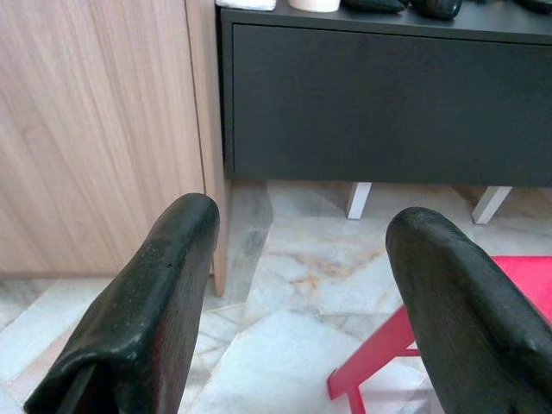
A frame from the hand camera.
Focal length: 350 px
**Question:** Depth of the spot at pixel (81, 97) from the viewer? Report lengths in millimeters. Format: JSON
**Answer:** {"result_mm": 455}

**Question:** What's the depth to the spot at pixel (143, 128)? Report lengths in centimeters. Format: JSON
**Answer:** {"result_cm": 49}

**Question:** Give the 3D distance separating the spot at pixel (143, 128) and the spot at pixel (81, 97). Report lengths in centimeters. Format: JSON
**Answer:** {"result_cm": 8}

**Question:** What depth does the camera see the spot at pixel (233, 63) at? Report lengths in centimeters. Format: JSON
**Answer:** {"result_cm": 60}

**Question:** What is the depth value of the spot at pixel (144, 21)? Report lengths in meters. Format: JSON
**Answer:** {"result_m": 0.40}

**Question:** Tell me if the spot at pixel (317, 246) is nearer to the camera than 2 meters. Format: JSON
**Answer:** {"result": true}

